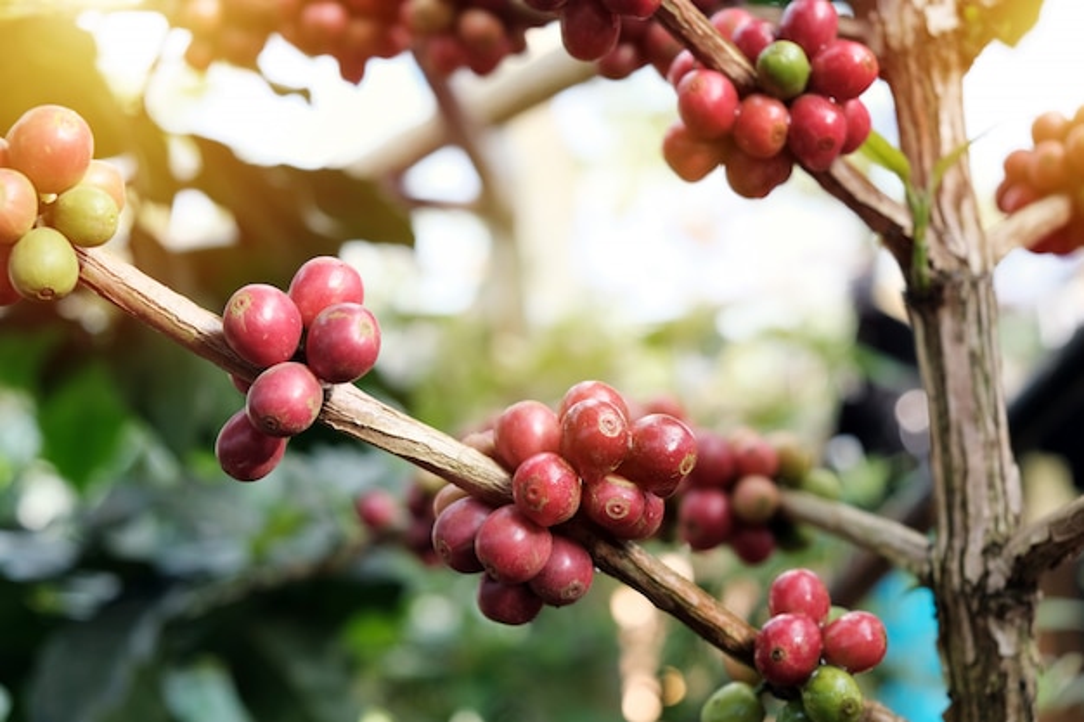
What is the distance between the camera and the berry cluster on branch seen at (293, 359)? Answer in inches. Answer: 12.1
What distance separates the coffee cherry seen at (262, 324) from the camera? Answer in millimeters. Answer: 294
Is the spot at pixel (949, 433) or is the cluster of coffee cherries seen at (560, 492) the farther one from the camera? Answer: spot at pixel (949, 433)
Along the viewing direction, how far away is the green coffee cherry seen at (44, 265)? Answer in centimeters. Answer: 28.7
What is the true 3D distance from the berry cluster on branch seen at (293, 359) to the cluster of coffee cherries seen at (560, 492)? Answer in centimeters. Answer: 5.2
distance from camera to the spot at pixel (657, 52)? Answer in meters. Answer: 0.411
